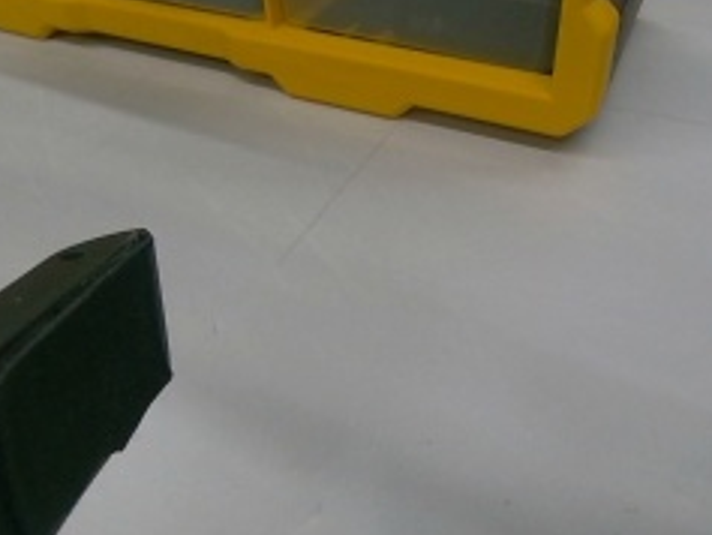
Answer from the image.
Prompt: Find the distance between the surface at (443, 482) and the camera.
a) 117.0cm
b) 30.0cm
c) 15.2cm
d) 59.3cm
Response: c

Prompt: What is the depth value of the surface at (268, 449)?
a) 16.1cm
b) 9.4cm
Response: a

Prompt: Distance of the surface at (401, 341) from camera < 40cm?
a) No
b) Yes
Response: b

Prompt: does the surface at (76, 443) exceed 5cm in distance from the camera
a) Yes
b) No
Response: a

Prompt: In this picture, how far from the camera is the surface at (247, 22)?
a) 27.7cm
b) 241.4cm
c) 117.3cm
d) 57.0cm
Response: a

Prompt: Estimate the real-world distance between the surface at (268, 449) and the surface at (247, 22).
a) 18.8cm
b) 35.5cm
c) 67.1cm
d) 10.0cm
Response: a

